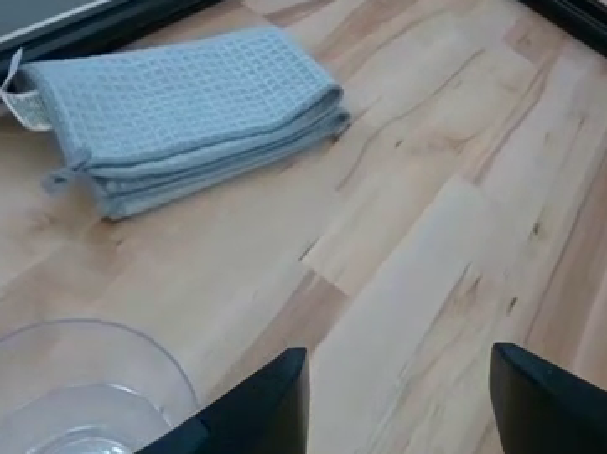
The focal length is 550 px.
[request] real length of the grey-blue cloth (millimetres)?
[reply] 168
